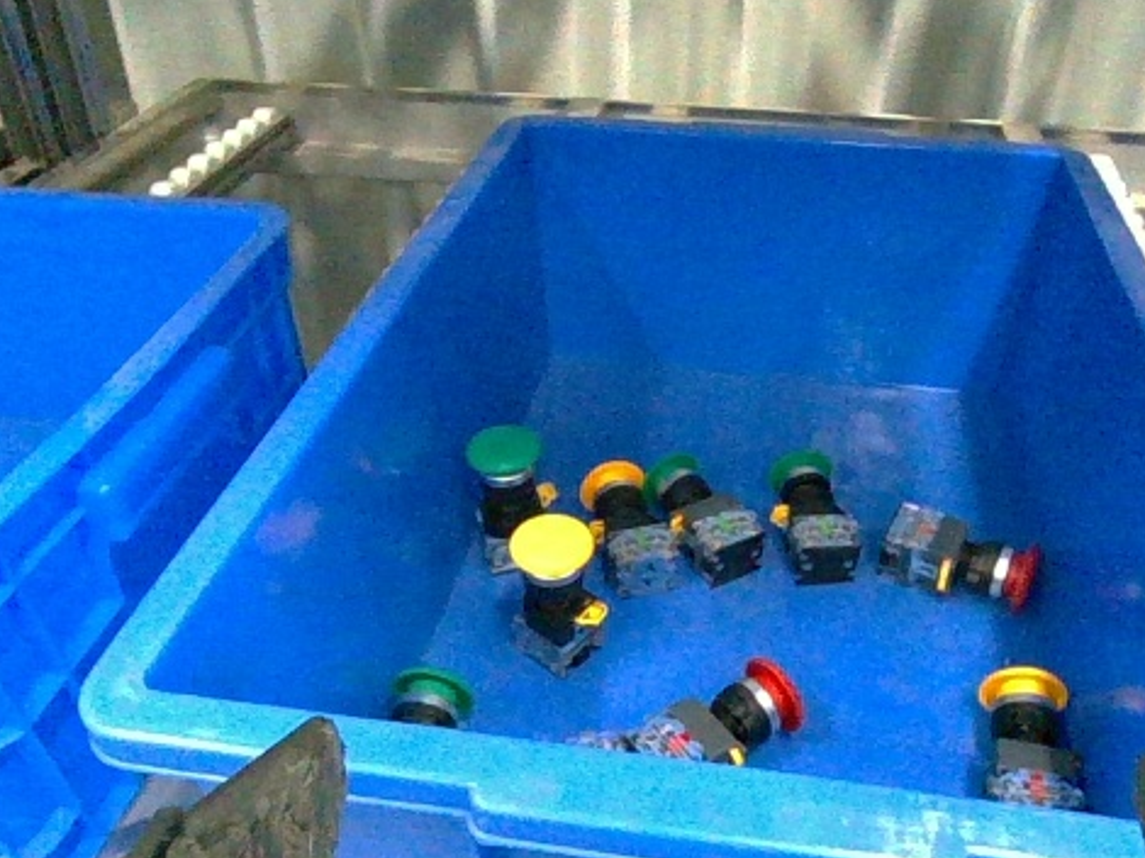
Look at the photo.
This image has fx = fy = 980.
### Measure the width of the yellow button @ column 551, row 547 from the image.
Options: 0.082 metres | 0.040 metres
0.040 metres

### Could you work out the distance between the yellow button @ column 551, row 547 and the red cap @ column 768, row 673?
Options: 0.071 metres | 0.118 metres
0.118 metres

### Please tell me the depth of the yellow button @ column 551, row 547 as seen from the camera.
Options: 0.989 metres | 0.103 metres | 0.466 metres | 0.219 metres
0.466 metres

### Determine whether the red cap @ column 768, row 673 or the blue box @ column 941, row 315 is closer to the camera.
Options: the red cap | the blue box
the red cap

